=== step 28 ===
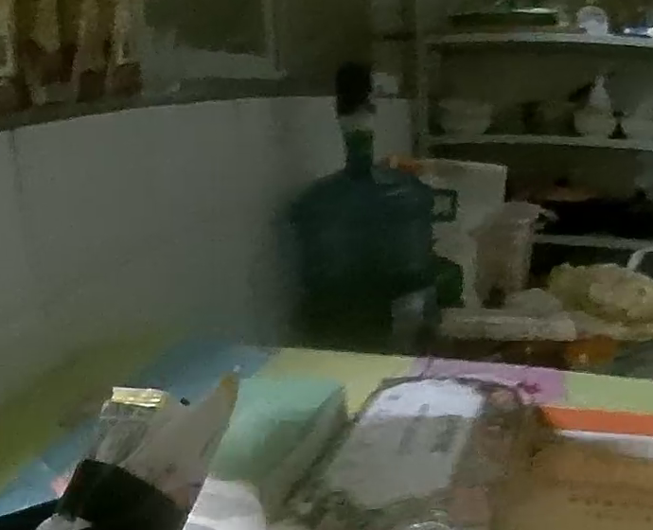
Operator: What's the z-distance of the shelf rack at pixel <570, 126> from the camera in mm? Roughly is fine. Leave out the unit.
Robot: 1861
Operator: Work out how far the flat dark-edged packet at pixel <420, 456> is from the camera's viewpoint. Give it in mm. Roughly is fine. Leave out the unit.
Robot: 237
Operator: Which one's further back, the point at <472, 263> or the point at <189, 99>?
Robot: point at <472, 263>
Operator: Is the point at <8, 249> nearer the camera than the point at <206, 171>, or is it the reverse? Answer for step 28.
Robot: point at <8, 249>
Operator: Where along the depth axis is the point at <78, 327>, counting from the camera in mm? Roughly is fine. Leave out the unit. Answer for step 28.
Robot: 628
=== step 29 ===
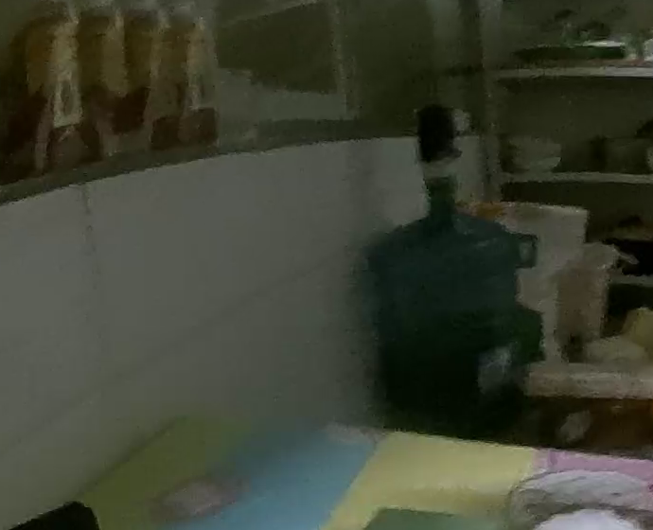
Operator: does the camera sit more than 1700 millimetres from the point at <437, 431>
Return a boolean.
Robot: False
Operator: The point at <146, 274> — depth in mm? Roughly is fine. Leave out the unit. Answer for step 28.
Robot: 748
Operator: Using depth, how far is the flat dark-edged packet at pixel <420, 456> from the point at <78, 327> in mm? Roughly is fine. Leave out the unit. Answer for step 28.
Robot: 510
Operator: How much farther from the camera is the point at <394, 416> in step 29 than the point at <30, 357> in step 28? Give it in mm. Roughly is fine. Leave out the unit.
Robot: 553
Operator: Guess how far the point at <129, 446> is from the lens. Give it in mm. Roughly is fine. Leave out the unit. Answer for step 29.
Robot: 550
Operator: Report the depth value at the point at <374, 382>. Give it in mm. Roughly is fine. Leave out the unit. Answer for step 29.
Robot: 1086
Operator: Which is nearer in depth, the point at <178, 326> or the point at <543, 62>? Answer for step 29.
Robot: point at <178, 326>
